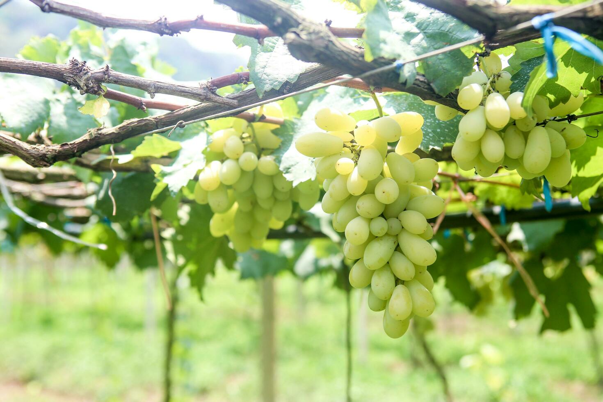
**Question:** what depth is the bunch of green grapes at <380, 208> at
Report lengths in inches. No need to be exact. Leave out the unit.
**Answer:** 19

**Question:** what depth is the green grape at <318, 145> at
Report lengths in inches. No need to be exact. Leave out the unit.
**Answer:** 19

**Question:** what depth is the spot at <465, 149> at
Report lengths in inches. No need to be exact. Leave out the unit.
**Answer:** 18

